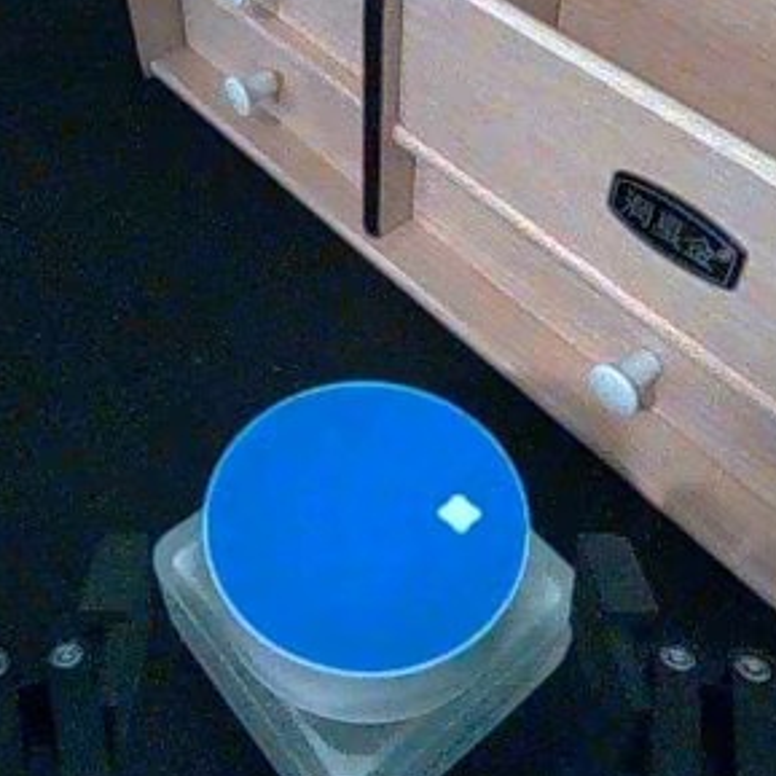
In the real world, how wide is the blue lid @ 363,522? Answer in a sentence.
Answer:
From the image, the width of the blue lid @ 363,522 is estimated at 53 millimetres.
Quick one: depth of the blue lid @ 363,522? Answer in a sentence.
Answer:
As far as I can tell, the blue lid @ 363,522 is 173 millimetres from the camera.
